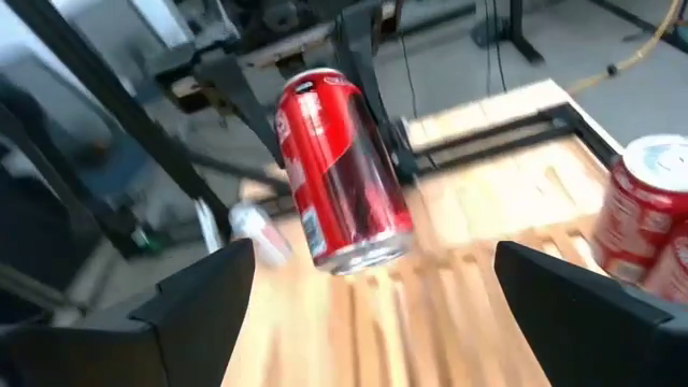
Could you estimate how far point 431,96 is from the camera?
90.42 inches

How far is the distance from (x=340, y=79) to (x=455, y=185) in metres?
0.493

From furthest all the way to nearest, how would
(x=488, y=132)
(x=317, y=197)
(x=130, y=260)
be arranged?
(x=130, y=260)
(x=488, y=132)
(x=317, y=197)

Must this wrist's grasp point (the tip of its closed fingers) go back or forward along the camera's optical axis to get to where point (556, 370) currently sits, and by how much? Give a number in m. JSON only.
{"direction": "back", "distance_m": 0.028}

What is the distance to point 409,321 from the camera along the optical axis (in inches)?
13.61

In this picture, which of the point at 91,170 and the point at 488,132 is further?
the point at 91,170

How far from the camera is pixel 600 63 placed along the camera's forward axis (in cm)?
198.3

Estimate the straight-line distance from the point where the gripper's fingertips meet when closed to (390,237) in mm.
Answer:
76

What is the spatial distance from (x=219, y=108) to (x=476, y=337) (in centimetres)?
29.5

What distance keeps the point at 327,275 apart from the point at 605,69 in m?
2.155

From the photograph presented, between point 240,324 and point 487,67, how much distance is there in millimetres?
2580

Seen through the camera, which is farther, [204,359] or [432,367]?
[432,367]

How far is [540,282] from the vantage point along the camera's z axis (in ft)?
0.279

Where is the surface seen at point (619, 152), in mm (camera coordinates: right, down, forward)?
(453, -70, 580)

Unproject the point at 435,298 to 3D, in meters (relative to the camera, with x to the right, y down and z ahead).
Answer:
(0.087, 0.107, 0.355)

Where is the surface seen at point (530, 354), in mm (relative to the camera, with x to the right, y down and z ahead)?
(154, 138, 295)

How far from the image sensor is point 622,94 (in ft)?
5.908

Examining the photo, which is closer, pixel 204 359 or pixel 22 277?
pixel 204 359

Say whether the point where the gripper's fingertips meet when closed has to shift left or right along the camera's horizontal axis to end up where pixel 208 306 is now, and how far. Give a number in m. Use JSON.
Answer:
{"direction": "left", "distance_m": 0.042}

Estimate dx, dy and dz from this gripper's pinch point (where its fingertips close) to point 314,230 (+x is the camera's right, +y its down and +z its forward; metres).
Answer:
(-0.031, 0.003, 0.090)

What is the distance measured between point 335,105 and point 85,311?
2.477 metres

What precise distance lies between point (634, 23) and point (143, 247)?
2.854 metres

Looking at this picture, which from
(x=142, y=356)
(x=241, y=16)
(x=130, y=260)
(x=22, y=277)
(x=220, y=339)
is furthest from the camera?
(x=22, y=277)

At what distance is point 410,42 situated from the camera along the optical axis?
9.565 ft

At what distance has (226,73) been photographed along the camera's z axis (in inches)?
8.73

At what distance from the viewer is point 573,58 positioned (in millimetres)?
2092

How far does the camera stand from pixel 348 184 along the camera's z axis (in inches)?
7.50
